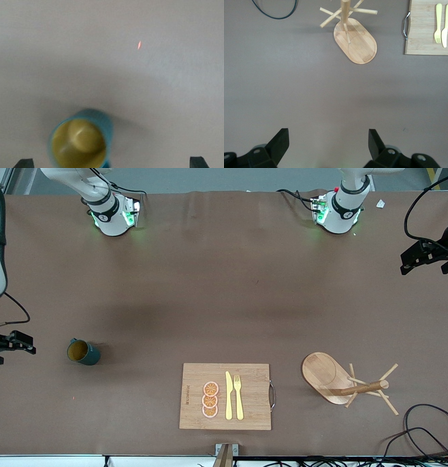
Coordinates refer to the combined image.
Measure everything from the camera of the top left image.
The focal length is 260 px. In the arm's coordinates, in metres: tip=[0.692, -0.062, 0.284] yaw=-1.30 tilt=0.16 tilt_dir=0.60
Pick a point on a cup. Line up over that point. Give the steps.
Cup: at (81, 143)
Where the gripper would land: (130, 107)
Error right in the picture ~ -0.083 m
Error up in the picture ~ -0.058 m
Picture right, in the arm's axes = (cos(yaw), sin(yaw)) = (cos(-1.30), sin(-1.30)) = (0.267, -0.964)
Picture up, in the arm's axes = (-sin(yaw), cos(yaw)) = (0.964, 0.267)
Move = error right * picture right + error up * picture up = -0.083 * (0.267, -0.964) + (-0.058) * (0.964, 0.267) = (-0.078, 0.065) m
Target = tip + move = (0.692, -0.062) + (-0.078, 0.065) = (0.614, 0.003) m
Distance to move = sqrt((-0.078)**2 + 0.065**2) = 0.102 m
Lined up before moving (within 0.02 m)? 0.102 >= 0.02, so no
